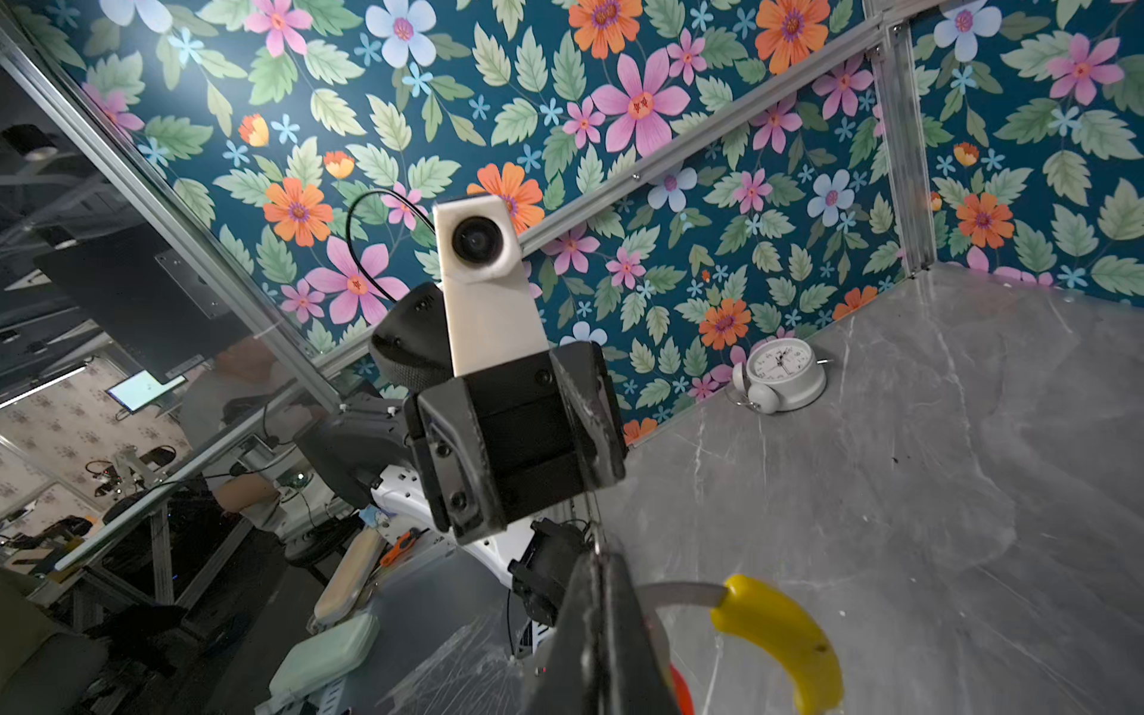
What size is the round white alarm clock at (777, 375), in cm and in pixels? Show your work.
Actual span: about 11.7 cm
Endpoints: (762, 344), (795, 409)
Apparent span = sqrt((795 - 762)^2 + (409 - 344)^2) = 73 px
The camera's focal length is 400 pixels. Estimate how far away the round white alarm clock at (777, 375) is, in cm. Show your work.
Depth = focal length * actual span / apparent span = 400 * 11.7 / 73 = 64.1 cm
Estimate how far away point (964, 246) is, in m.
0.69
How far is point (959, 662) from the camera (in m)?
0.33
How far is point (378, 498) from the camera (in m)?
0.44
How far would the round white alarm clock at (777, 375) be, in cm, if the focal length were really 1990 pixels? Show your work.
Depth = focal length * actual span / apparent span = 1990 * 11.7 / 73 = 318.9 cm
